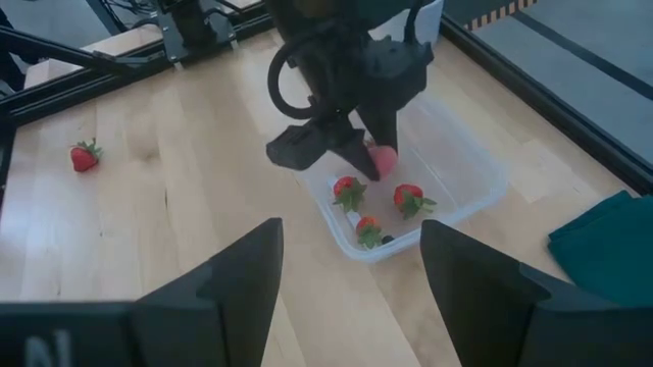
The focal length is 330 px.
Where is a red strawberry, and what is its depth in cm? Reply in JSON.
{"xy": [411, 202], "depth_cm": 34.1}
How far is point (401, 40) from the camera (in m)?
0.493
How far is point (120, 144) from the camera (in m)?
0.504
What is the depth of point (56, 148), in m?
0.522
